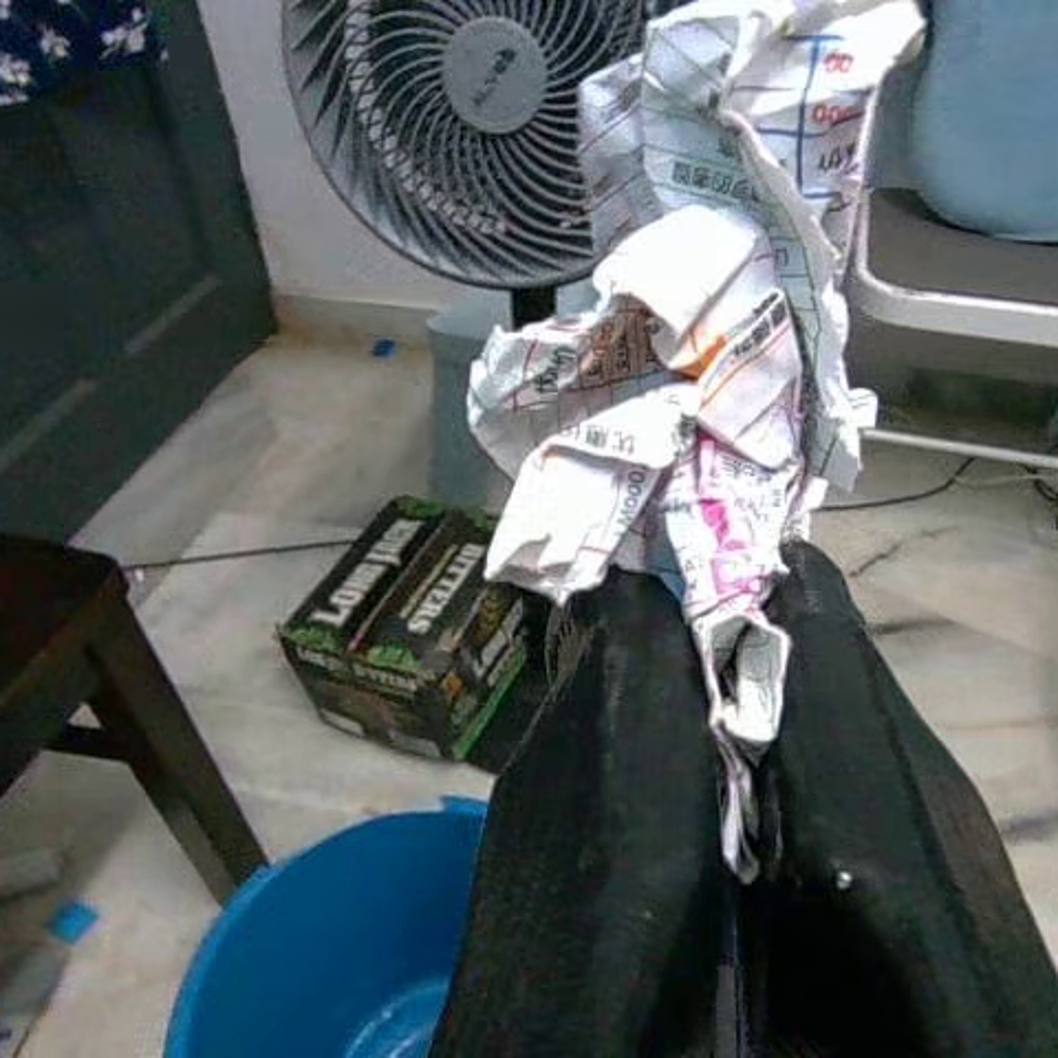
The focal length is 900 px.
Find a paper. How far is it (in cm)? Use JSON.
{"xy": [668, 424], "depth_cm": 8.1}
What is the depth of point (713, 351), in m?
0.09
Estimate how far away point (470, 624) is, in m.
0.88
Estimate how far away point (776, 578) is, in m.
0.08
